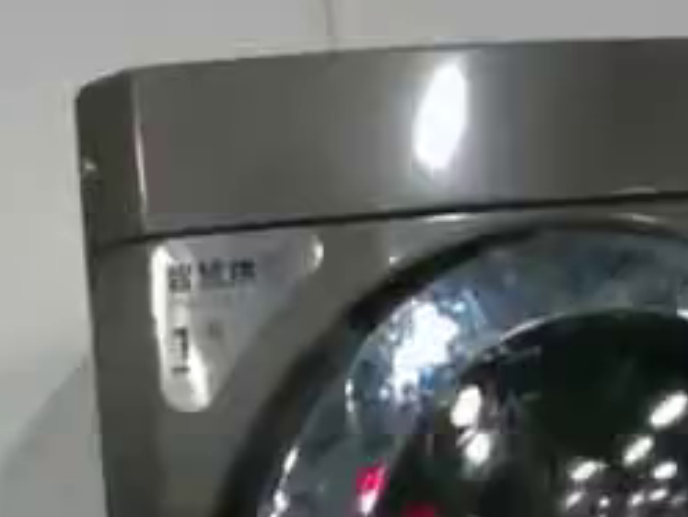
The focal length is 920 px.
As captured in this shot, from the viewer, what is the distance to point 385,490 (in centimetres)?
63.7

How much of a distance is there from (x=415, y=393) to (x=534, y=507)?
15.0cm

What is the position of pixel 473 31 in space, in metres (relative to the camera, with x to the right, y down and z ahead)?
(0.234, -0.415, 1.756)

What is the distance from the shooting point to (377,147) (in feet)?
2.291

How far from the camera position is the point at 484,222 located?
0.698m

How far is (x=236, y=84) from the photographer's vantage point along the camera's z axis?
69.0 cm

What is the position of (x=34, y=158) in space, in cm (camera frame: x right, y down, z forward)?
(-50.9, -16.3, 147.6)

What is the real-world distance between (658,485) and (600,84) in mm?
320

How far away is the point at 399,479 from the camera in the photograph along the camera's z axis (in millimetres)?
648

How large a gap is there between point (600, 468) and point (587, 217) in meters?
0.198

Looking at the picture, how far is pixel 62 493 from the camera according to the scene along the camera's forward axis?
130.5cm

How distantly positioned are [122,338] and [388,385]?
7.57 inches

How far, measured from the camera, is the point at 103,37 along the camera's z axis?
1577 millimetres

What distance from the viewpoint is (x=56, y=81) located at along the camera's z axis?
5.021ft

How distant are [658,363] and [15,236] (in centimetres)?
104.3

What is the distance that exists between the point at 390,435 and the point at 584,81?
325mm

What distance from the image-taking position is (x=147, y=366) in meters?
0.629

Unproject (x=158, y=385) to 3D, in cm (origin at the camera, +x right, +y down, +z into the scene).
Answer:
(-13.0, 8.9, 62.4)
